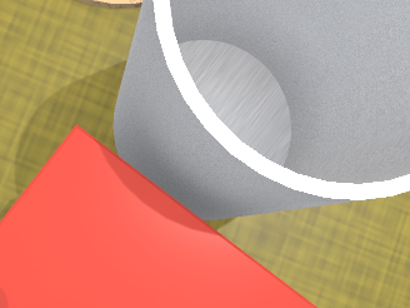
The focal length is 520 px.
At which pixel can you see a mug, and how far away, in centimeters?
(317,54), 18.8 centimeters

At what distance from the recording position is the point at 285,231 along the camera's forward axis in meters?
0.22

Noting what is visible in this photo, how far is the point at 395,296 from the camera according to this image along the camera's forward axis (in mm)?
224

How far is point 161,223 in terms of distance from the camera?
0.13 meters

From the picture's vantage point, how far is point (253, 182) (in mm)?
104

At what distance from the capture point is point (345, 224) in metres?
0.22

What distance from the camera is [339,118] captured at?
180 millimetres

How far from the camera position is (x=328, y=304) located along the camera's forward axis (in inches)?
8.52
